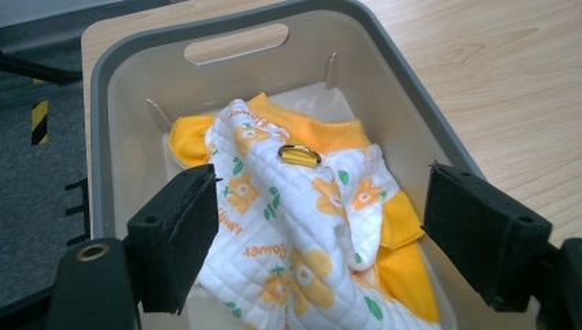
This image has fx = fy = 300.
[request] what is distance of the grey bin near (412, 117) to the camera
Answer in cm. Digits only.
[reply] 19.1
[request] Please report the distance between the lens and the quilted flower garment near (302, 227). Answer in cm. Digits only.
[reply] 14.3
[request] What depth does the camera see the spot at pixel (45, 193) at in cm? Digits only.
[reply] 90.6
